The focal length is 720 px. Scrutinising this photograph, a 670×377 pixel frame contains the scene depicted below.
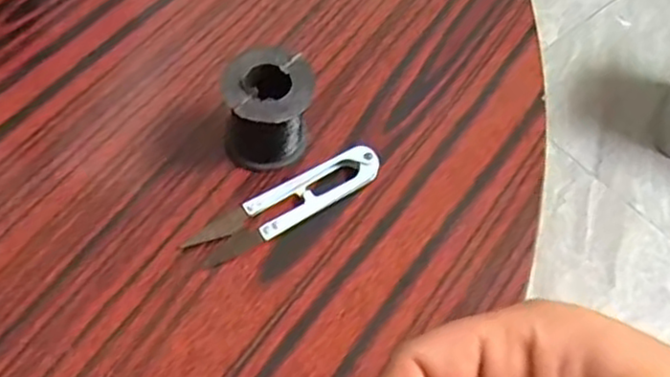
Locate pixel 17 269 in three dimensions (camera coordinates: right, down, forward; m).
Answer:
(-0.145, 0.037, 0.326)

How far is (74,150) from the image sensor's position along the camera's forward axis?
0.361 metres

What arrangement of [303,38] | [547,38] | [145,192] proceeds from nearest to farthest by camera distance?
[145,192] → [303,38] → [547,38]

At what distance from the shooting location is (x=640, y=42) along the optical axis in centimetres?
139.8

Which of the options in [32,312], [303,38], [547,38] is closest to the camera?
[32,312]

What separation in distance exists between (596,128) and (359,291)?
1074 mm

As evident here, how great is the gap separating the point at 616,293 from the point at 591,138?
0.973 ft

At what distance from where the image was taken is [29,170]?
352 millimetres

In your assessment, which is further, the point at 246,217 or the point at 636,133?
the point at 636,133

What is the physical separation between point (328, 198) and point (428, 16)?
13.9cm

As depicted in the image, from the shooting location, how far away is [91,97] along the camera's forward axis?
14.91 inches

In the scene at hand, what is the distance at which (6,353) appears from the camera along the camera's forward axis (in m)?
0.305

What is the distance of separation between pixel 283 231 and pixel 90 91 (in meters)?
0.134

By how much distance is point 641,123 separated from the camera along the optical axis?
1.277m

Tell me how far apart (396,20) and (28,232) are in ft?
0.762

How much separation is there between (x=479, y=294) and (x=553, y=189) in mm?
940

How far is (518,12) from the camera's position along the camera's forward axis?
430 mm

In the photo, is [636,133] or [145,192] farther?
[636,133]

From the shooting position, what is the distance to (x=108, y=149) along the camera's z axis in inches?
14.29

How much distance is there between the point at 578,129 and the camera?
127.2cm

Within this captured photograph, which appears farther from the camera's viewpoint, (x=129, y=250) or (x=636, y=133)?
(x=636, y=133)

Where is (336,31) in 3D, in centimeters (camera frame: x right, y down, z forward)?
(0.1, -9.2, 41.6)

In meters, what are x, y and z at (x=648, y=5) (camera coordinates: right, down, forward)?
(0.623, -0.364, 1.421)
